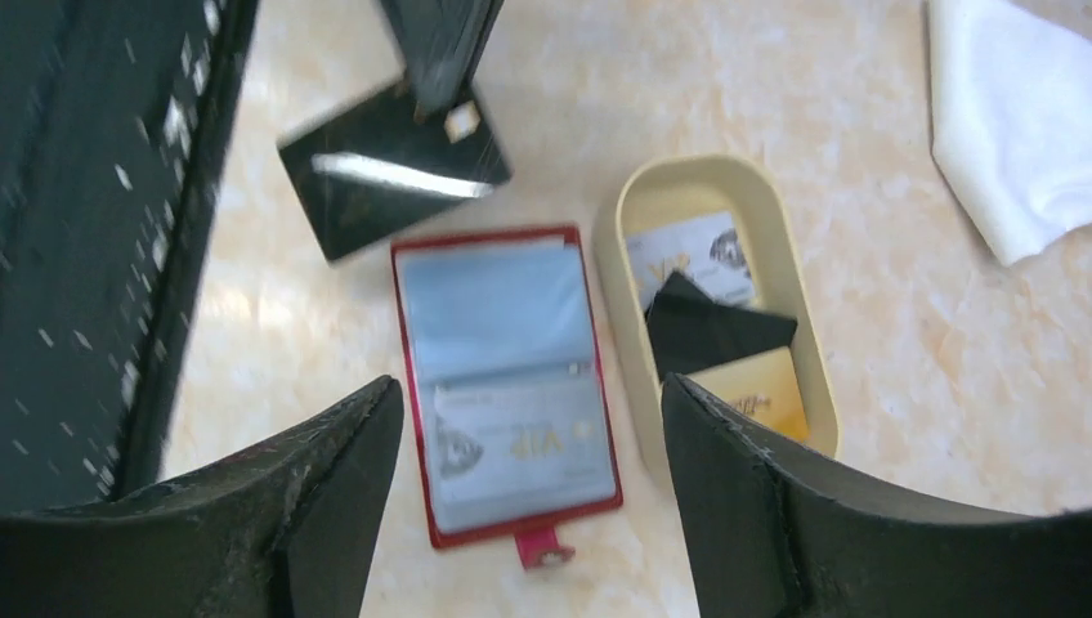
> In a mirror-image copy of this photo, is the black card @ x=392, y=161 to the right or left of the dark card @ x=715, y=332?
right
> If a text caption were centered exactly between the pale card @ x=514, y=446 and the grey card @ x=690, y=259, on which side of the caption would the grey card @ x=690, y=259 be: right or left?
right
> In 'from the camera, the pale card @ x=514, y=446 is on the ___ of the dark card @ x=715, y=332', which option is correct, left or right?
left
> Which direction, right or left from the camera's perspective, does the black card @ x=392, y=161 travel if someone pushes it directly toward the grey card @ x=690, y=259?
right
> Compared with the right side of the image, does the left side show less or more of the gold card @ x=757, y=392?
less
